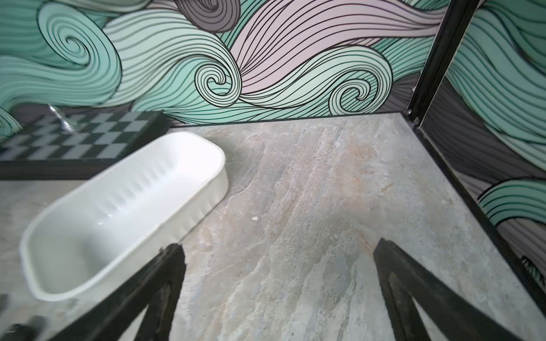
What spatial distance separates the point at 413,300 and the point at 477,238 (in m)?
0.287

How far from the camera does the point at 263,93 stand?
0.477 m

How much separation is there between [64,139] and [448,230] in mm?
751

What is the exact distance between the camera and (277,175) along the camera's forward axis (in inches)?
14.50

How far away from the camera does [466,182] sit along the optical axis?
0.344 meters

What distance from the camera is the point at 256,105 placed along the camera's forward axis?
497 mm

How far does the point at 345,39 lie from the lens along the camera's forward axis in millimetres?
402

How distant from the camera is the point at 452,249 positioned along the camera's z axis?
9.78 inches

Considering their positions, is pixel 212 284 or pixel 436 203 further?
pixel 436 203

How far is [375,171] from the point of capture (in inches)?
14.02

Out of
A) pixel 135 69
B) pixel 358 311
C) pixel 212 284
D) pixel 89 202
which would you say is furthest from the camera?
pixel 135 69

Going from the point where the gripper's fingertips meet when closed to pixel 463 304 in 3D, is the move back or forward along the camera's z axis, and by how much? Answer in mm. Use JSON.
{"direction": "back", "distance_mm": 33}

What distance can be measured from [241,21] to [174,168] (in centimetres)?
31.0

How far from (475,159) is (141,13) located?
676 mm

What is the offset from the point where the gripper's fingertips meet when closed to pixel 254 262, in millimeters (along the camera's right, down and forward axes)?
(-29, 66, 163)

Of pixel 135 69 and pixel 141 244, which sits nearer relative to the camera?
pixel 141 244

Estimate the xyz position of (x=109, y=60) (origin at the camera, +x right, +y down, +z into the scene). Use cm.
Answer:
(-38.3, -23.5, 44.3)

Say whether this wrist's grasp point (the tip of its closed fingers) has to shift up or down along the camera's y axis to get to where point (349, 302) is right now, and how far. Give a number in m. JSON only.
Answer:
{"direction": "down", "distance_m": 0.092}

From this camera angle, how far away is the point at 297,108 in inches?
19.61

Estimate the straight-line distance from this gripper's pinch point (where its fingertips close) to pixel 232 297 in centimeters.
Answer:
17.3

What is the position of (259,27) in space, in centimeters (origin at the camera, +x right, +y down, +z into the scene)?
(-3.3, -27.3, 39.6)

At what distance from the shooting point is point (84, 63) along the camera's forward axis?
1.474 ft

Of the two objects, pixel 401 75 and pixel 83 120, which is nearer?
pixel 401 75

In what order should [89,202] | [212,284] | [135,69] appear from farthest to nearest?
[135,69]
[89,202]
[212,284]

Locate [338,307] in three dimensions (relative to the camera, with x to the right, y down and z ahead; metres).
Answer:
(0.071, 0.146, 0.216)

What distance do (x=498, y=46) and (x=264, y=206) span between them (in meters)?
0.433

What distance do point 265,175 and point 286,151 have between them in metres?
0.083
